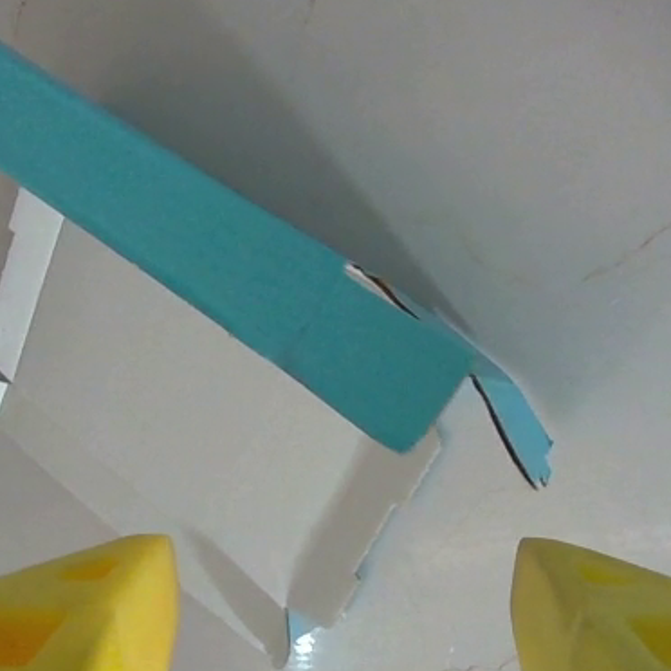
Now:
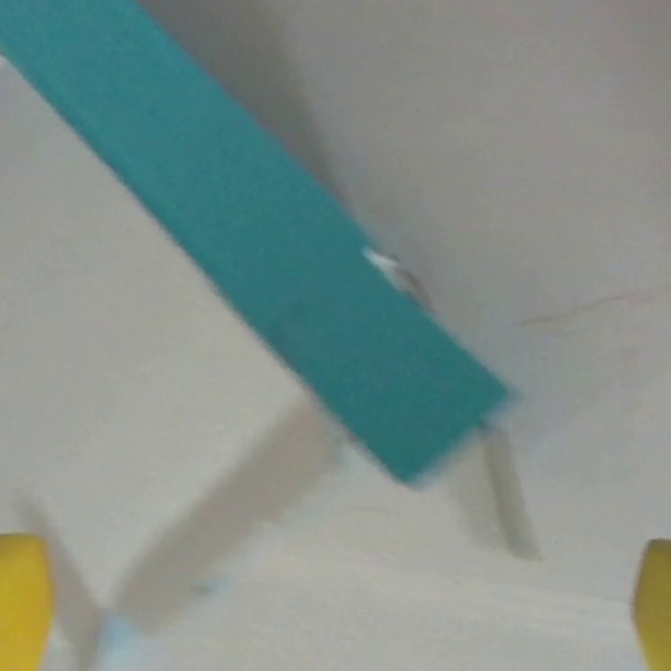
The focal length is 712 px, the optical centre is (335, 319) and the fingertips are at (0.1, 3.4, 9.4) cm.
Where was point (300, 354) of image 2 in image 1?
[306, 372]
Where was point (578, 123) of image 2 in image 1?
[574, 77]
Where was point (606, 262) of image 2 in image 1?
[647, 196]
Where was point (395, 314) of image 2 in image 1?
[376, 317]
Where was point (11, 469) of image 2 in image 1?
[181, 509]
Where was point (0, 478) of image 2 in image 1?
[175, 518]
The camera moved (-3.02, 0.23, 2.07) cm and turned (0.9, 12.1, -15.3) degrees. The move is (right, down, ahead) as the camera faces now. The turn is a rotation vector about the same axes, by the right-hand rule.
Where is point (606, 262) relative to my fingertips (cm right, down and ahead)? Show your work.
In image 1: (647, 196)
Lens distortion: small
With the camera's turn undone = (647, 196) rotated by (-0.9, -12.1, 15.3) degrees = (500, 277)
Parallax in x = 500 - 606 = -106 px
Pixels from centre = 500 - 335 = 165 px
Depth = (focal length * move right - pixels from centre * move ahead) / parallax = (712 * (-3.02) - 165 * 2.07) / (-106) = (-2150.24 - 341.55) / (-106) = -2491.79 / (-106) = 23.5 cm
Right of the camera = (x - centre x) * depth / focal length = (606 - 335) * 23.5 / 712 = 8.9 cm
Down from the camera = (y - centre y) * depth / focal length = (262 - 319) * 23.5 / 712 = -1.9 cm
From the fingertips = (right, down, depth) - fingertips = (8.9, -1.9, 23.5) - (0.1, 3.4, 9.4) = (8.8, -5.3, 14.1) cm
Between the fingers? no
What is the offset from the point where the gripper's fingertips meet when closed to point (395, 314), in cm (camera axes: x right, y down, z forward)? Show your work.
In image 1: (376, 317)
Lens distortion: small
With the camera's turn undone = (376, 317) rotated by (-0.9, -12.1, 15.3) degrees = (224, 319)
Parallax in x = 224 - 395 = -171 px
Pixels from centre = 224 - 335 = -111 px
Depth = (focal length * move right - pixels from centre * move ahead) / parallax = (712 * (-3.02) - (-111) * 2.07) / (-171) = (-2150.24 - (-229.77)) / (-171) = -1920.47 / (-171) = 11.2 cm
Right of the camera = (x - centre x) * depth / focal length = (395 - 335) * 11.2 / 712 = 0.9 cm
Down from the camera = (y - centre y) * depth / focal length = (314 - 319) * 11.2 / 712 = -0.1 cm
From the fingertips = (right, down, depth) - fingertips = (0.9, -0.1, 11.2) - (0.1, 3.4, 9.4) = (0.8, -3.5, 1.8) cm
Between the fingers? no
